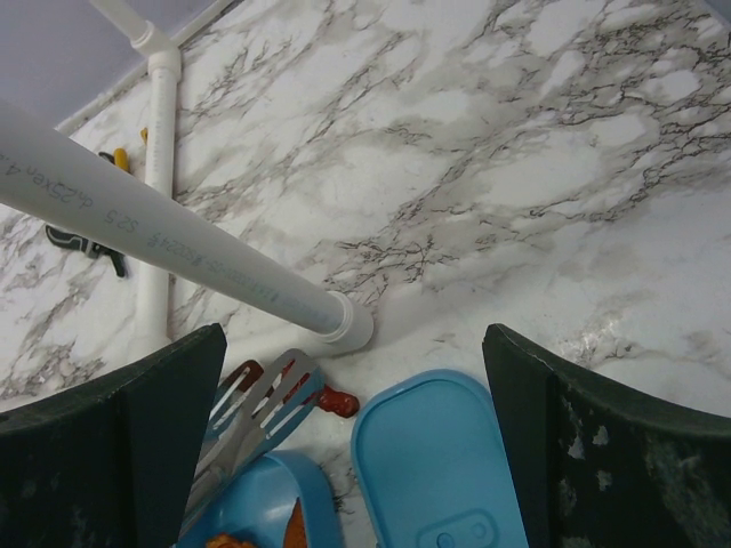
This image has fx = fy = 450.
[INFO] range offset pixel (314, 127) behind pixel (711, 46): 12 centimetres
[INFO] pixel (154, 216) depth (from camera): 15 centimetres
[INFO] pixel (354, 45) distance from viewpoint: 41 centimetres
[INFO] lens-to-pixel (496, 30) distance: 35 centimetres
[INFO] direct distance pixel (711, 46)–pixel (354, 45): 27 centimetres
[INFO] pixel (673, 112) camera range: 28 centimetres
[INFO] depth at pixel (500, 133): 33 centimetres
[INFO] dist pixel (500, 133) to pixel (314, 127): 17 centimetres
